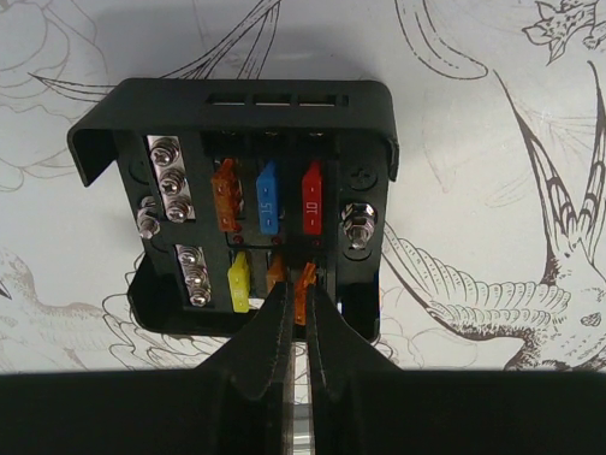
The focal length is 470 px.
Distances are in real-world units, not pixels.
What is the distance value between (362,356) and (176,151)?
3.19 inches

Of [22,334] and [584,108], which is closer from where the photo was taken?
[584,108]

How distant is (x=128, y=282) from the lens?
8.23 inches

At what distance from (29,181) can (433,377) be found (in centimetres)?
18.6

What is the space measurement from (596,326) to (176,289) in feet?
0.576

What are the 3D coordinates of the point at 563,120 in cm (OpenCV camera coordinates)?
(8.0, -3.3, 14.3)

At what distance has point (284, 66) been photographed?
0.465 ft

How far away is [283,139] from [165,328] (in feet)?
0.286

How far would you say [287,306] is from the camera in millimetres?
121

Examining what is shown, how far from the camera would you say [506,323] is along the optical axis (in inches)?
7.93

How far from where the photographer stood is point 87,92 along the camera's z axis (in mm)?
153

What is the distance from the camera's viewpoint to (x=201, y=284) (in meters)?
0.165

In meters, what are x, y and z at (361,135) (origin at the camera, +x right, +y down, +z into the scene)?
(0.015, -0.023, 0.118)

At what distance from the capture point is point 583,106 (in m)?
0.140

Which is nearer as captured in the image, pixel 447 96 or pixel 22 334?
pixel 447 96

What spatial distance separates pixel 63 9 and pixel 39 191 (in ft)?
0.242

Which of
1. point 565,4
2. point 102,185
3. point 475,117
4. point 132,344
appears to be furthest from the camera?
point 132,344

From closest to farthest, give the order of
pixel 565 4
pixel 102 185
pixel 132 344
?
pixel 565 4 < pixel 102 185 < pixel 132 344

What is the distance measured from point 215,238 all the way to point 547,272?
0.128m

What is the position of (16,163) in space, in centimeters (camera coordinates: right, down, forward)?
(-10.6, -2.4, 17.4)

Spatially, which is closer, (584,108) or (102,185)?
(584,108)

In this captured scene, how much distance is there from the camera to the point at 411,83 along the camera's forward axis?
0.141m

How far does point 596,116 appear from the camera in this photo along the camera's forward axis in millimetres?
141
